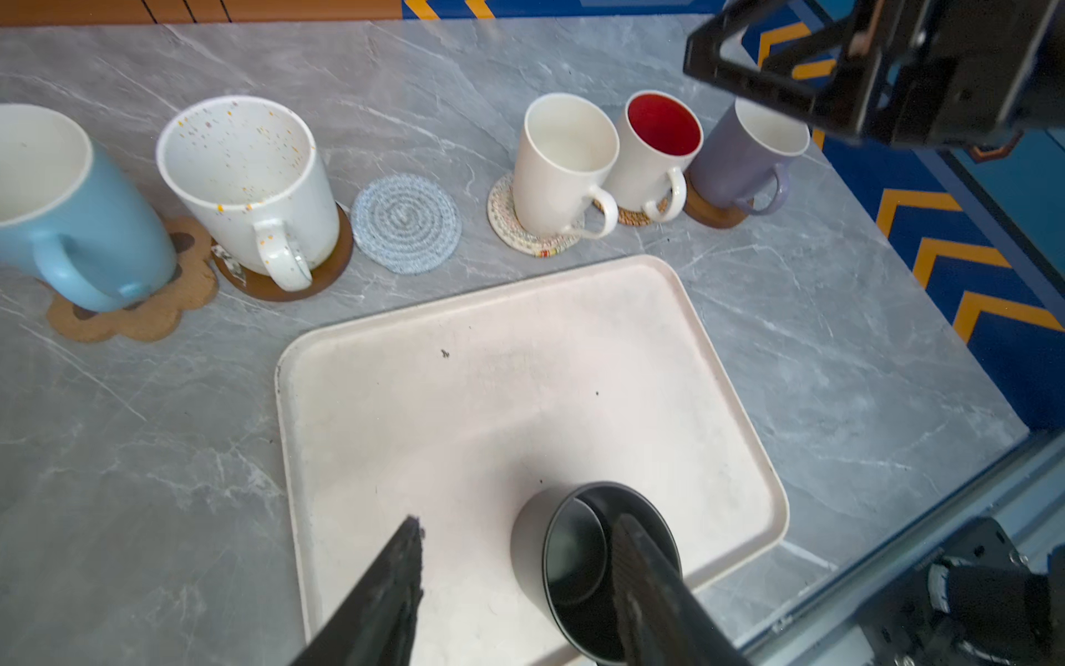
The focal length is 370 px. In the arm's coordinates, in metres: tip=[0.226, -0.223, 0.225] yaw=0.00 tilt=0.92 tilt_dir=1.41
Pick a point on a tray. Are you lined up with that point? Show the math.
Tray: pixel (449, 405)
Spot straight below the gripper: (455, 524)
Gap right in the image ≈ -0.011 m
Gap up in the image ≈ 0.083 m
Image right, in the arm's axes = (cos(yaw), sin(yaw)) = (cos(0.00), sin(0.00)) = (1.000, 0.000)
Image up, in the arm's axes = (-sin(yaw), cos(yaw)) = (0.000, 1.000)
Move = gap right * image right + gap up * image up = -0.011 * (1.000, 0.000) + 0.083 * (0.000, 1.000) = (-0.011, 0.083) m
New position = tip + move = (0.226, -0.223) + (-0.011, 0.083) = (0.215, -0.140) m
Length of the move = sqrt((-0.011)^2 + 0.083^2) = 0.084 m
Lined up (within 0.02 m)? 0.084 >= 0.02, so no
